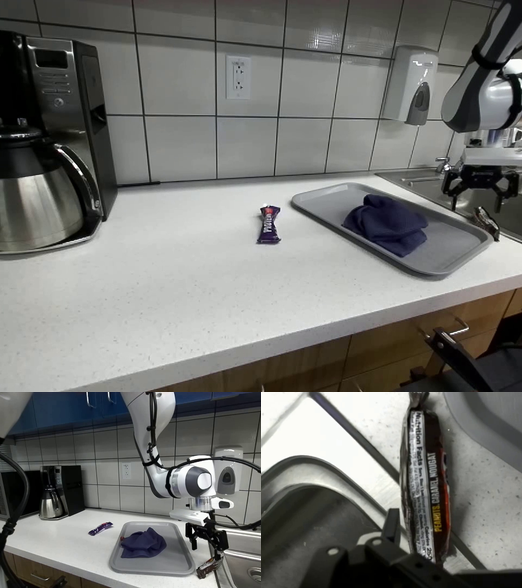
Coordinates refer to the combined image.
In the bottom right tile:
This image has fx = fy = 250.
how far away is the dark brown sachet at <424, 481> from the camera in this shot
Use a full sentence. By my estimate, the dark brown sachet at <424, 481> is 0.163 meters from the camera.
Distance, the dark brown sachet at <424, 481> to the spot at pixel <387, 416>? Use a full sentence. The dark brown sachet at <424, 481> and the spot at pixel <387, 416> are 0.057 meters apart.
More than 0.15 meters between the camera and the spot at pixel <354, 452>? Yes
For the spot at pixel <389, 488> and the spot at pixel <311, 565>, whose distance to the camera is larger? Use a full sentence. Looking at the spot at pixel <389, 488> and the spot at pixel <311, 565>, the one further back is the spot at pixel <389, 488>.
